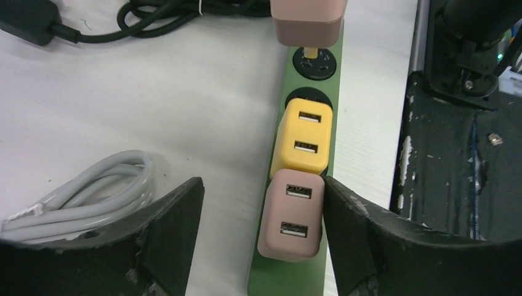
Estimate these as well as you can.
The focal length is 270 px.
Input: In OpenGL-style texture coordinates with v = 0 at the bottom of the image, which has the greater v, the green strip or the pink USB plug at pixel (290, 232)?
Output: the pink USB plug
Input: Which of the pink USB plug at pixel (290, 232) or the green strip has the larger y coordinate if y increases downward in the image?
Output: the green strip
